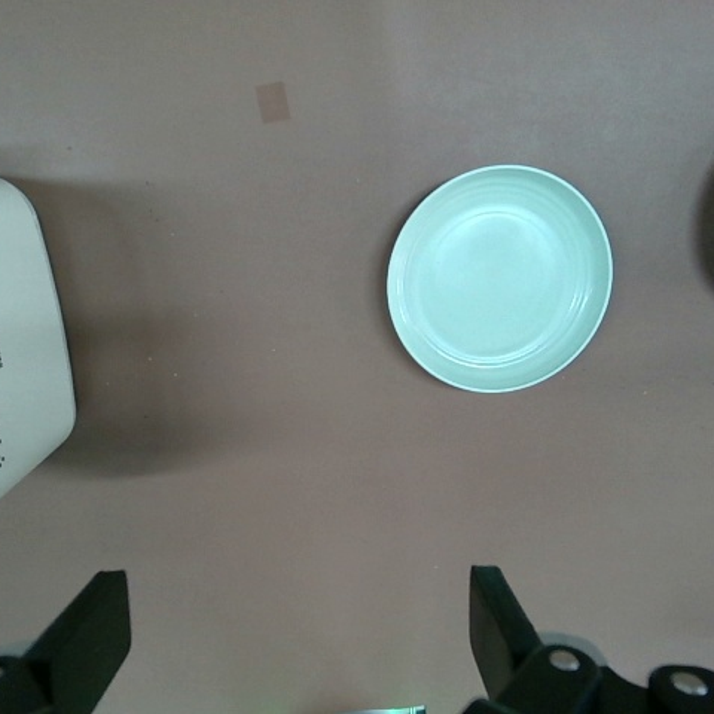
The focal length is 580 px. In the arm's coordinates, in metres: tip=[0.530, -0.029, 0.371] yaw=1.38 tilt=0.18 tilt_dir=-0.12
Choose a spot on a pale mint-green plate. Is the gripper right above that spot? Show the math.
Pale mint-green plate: pixel (502, 261)
Going straight down, the gripper lands at: (321, 320)
Gap right in the picture ~ 0.163 m
Gap up in the picture ~ 0.051 m
Picture right, in the arm's axes = (cos(yaw), sin(yaw)) = (cos(1.38), sin(1.38)) = (0.190, 0.982)
Picture up, in the arm's axes = (-sin(yaw), cos(yaw)) = (-0.982, 0.190)
Move = gap right * picture right + gap up * picture up = 0.163 * (0.190, 0.982) + 0.051 * (-0.982, 0.190) = (-0.019, 0.170) m
New position = tip + move = (0.530, -0.029) + (-0.019, 0.170) = (0.511, 0.141) m
Length of the move = sqrt((-0.019)**2 + 0.170**2) = 0.171 m
Lined up (within 0.02 m)? 0.171 >= 0.02, so no
